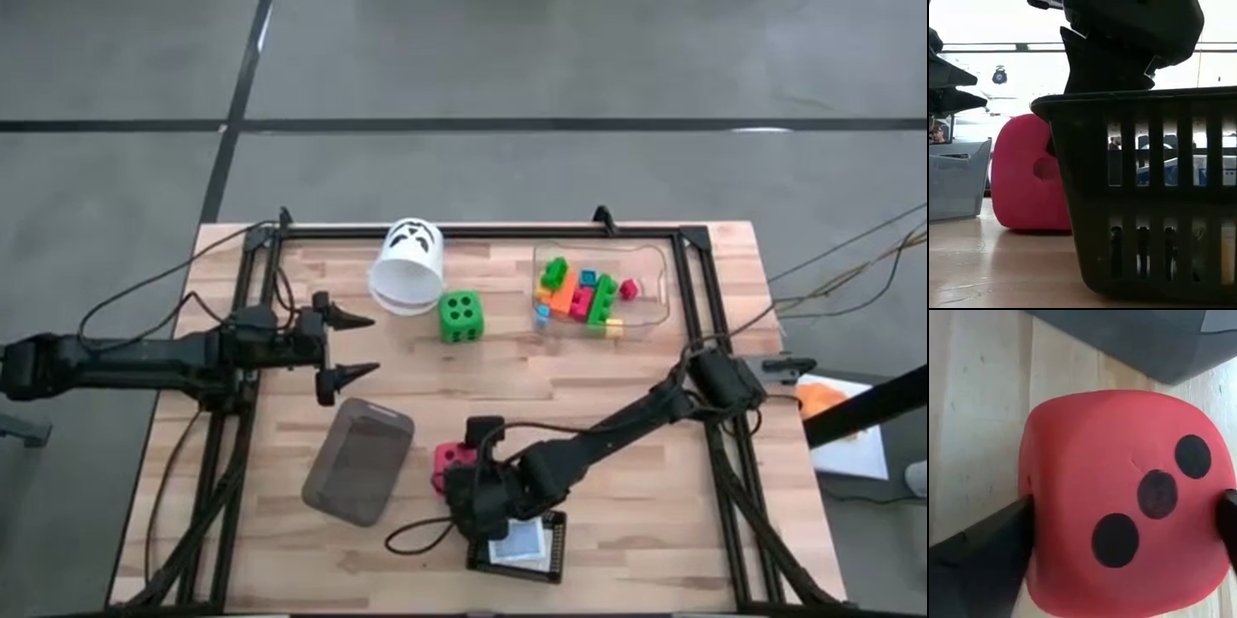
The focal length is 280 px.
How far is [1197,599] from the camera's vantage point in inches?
3.66

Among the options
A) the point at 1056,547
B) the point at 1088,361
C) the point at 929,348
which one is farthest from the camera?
the point at 1088,361

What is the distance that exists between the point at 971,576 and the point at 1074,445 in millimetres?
44

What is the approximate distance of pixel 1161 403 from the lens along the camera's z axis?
0.09m

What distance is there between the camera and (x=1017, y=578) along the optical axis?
0.09 meters

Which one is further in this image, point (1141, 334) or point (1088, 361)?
point (1088, 361)

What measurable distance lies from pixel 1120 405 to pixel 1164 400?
0.056 ft

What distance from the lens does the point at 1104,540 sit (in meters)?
0.08

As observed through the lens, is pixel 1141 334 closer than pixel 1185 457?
No

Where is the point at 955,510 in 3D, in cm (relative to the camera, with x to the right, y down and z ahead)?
(-6.5, 2.4, 14.8)

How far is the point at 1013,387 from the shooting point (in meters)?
0.16

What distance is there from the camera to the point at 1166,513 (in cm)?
9.0

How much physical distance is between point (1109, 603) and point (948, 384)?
0.446 ft

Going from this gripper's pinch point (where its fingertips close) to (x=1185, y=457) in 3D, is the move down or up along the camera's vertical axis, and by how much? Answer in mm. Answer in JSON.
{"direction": "up", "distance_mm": 19}

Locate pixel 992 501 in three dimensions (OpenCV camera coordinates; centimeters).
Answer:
(-4.8, 2.0, 15.3)

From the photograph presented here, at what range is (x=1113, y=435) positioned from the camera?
0.09 m

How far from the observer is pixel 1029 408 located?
0.16 m

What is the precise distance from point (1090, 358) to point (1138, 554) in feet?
0.43

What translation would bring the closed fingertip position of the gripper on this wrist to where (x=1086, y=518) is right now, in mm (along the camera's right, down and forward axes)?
(-18, -1, -24)

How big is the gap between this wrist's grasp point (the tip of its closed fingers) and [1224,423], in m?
0.14

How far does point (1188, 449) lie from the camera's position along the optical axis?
0.09m

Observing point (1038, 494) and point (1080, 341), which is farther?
point (1080, 341)

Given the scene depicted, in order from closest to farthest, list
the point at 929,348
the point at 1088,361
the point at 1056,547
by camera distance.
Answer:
the point at 1056,547 < the point at 929,348 < the point at 1088,361

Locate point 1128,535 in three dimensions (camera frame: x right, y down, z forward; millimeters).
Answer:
(14, 22, 86)

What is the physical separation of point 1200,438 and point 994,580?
79mm

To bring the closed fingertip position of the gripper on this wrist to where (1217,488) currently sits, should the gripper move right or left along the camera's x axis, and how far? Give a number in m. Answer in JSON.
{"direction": "right", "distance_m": 0.029}

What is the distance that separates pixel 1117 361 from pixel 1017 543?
13.8cm
